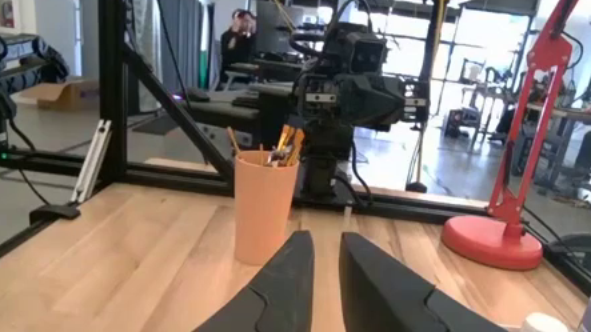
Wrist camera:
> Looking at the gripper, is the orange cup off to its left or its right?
My answer: left.
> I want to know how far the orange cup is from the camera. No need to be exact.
Approximately 493 mm.
